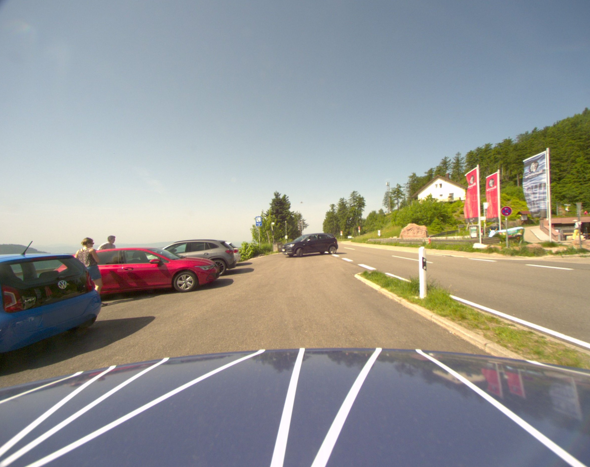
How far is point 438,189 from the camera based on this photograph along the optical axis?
180 ft

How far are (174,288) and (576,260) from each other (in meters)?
17.8

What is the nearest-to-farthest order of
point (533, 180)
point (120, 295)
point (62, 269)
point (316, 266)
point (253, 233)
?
point (62, 269), point (120, 295), point (316, 266), point (533, 180), point (253, 233)

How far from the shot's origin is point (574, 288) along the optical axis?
5.94 m

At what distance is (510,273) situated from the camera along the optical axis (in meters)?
8.33

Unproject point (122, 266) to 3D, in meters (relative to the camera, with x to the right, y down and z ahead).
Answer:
(-4.77, 0.91, 6.46)

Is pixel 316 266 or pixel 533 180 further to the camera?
pixel 533 180

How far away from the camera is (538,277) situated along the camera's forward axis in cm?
749

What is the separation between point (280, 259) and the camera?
1550cm

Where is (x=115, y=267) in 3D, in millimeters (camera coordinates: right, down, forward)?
(-4938, 939, 6439)

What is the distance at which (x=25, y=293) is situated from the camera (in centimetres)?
331

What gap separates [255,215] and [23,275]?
1784 centimetres

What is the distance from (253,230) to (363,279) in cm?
2123

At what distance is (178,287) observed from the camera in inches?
262

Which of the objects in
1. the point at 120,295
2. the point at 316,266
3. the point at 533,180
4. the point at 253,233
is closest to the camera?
the point at 120,295

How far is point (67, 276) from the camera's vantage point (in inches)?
156

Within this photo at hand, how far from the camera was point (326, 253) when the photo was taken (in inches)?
632

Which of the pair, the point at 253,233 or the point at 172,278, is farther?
the point at 253,233

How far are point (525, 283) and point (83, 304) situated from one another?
431 inches

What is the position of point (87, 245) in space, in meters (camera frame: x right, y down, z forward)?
(-5.20, 0.29, 5.88)

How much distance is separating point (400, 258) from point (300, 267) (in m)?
6.97

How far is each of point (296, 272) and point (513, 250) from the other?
12.9m

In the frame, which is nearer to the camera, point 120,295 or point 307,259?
point 120,295
